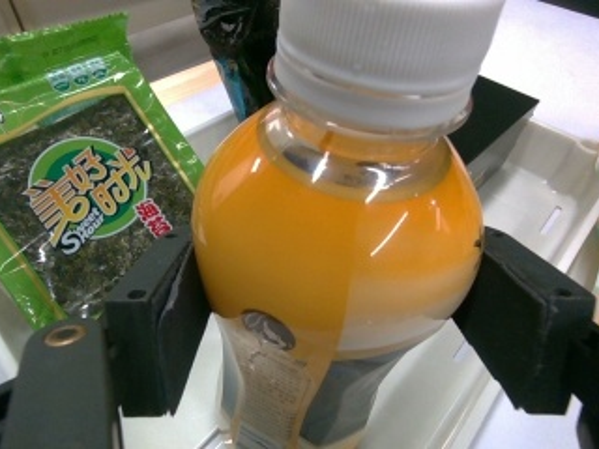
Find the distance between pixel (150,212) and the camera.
About 201 mm
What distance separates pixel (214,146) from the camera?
About 262 mm
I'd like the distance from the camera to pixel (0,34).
About 1092 mm
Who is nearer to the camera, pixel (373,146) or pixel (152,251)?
Pixel (373,146)
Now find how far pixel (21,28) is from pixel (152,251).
About 1417 mm
